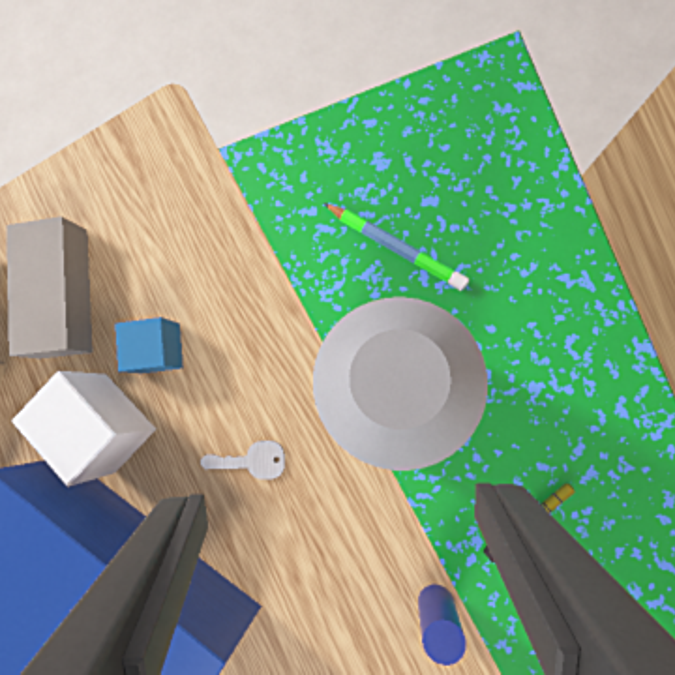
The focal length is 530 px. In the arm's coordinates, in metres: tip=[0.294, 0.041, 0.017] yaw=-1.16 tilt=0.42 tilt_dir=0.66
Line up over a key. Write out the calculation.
Key: at (254, 460)
Where the gripper would land: (369, 444)
Gap right in the picture ≈ -0.074 m
Gap up in the picture ≈ -0.017 m
Picture right, in the arm's axes = (cos(yaw), sin(yaw)) = (cos(-1.16), sin(-1.16)) = (0.399, -0.917)
Picture up, in the arm's axes = (-sin(yaw), cos(yaw)) = (0.917, 0.399)
Move = gap right * picture right + gap up * picture up = -0.074 * (0.399, -0.917) + (-0.017) * (0.917, 0.399) = (-0.045, 0.061) m
Goal = tip + move = (0.294, 0.041) + (-0.045, 0.061) = (0.249, 0.102) m
Distance to move = sqrt((-0.045)^2 + 0.061^2) = 0.076 m
Lined up to begin with (within 0.02 m)? 0.076 >= 0.02, so no
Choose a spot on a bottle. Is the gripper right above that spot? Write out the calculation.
Bottle: at (400, 383)
Where the gripper would land: (369, 444)
Gap right in the picture ≈ 0.012 m
Gap up in the picture ≈ 0.021 m
Picture right, in the arm's axes = (cos(yaw), sin(yaw)) = (cos(-1.16), sin(-1.16)) = (0.399, -0.917)
Picture up, in the arm's axes = (-sin(yaw), cos(yaw)) = (0.917, 0.399)
Move = gap right * picture right + gap up * picture up = 0.012 * (0.399, -0.917) + 0.021 * (0.917, 0.399) = (0.024, -0.003) m
Goal = tip + move = (0.294, 0.041) + (0.024, -0.003) = (0.318, 0.038) m
Distance to move = sqrt(0.024^2 + (-0.003)^2) = 0.024 m
Lined up (within 0.02 m)? 0.024 >= 0.02, so no
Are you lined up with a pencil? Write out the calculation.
Pencil: at (400, 248)
Where the gripper would land: (369, 444)
Gap right in the picture ≈ 0.019 m
Gap up in the picture ≈ 0.102 m
Picture right, in the arm's axes = (cos(yaw), sin(yaw)) = (cos(-1.16), sin(-1.16)) = (0.399, -0.917)
Picture up, in the arm's axes = (-sin(yaw), cos(yaw)) = (0.917, 0.399)
Move = gap right * picture right + gap up * picture up = 0.019 * (0.399, -0.917) + 0.102 * (0.917, 0.399) = (0.101, 0.023) m
Goal = tip + move = (0.294, 0.041) + (0.101, 0.023) = (0.395, 0.064) m
Distance to move = sqrt(0.101^2 + 0.023^2) = 0.104 m
Lined up (within 0.02 m)? 0.104 >= 0.02, so no
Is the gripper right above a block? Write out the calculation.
Block: at (149, 345)
Where the gripper would land: (369, 444)
Gap right in the picture ≈ -0.126 m
Gap up in the picture ≈ 0.052 m
Picture right, in the arm's axes = (cos(yaw), sin(yaw)) = (cos(-1.16), sin(-1.16)) = (0.399, -0.917)
Picture up, in the arm's axes = (-sin(yaw), cos(yaw)) = (0.917, 0.399)
Move = gap right * picture right + gap up * picture up = -0.126 * (0.399, -0.917) + 0.052 * (0.917, 0.399) = (-0.003, 0.136) m
Goal = tip + move = (0.294, 0.041) + (-0.003, 0.136) = (0.291, 0.177) m
Distance to move = sqrt((-0.003)^2 + 0.136^2) = 0.136 m
Lined up (within 0.02 m)? 0.136 >= 0.02, so no
